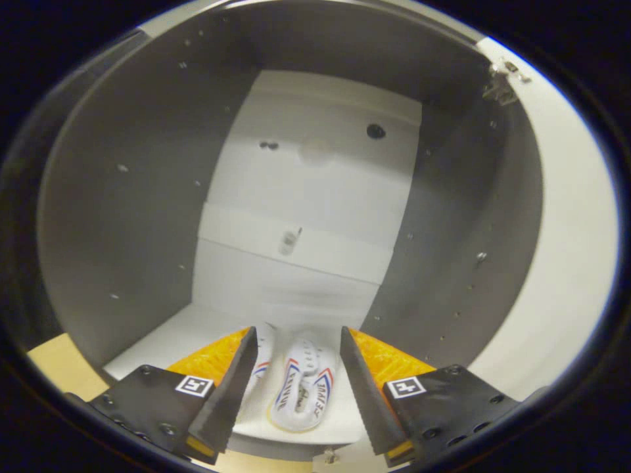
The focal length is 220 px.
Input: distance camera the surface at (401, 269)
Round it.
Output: 29cm
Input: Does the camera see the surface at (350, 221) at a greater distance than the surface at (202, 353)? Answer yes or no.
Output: yes
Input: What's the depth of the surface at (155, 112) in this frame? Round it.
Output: 14cm
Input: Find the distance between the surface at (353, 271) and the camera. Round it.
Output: 35cm
